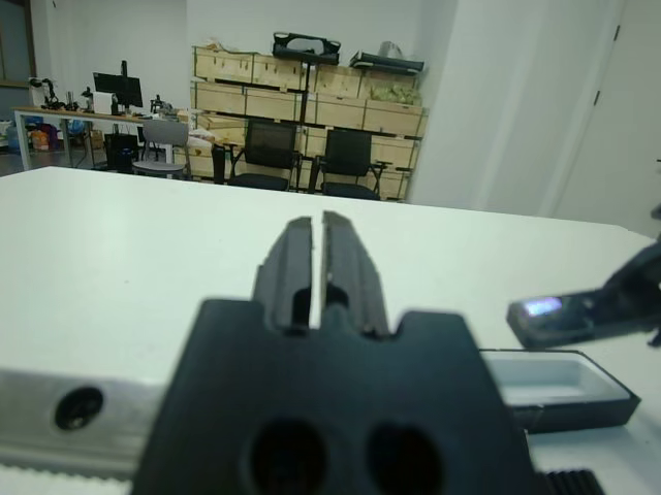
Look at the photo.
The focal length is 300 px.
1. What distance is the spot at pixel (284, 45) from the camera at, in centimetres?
282.6 centimetres
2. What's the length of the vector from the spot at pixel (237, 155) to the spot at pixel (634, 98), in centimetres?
289.9 centimetres
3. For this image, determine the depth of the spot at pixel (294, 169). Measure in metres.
2.840 metres
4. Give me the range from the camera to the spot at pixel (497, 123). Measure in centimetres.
250.6 centimetres
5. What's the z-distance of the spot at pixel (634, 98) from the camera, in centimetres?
191.5 centimetres
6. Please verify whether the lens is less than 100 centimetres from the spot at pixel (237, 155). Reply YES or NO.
NO
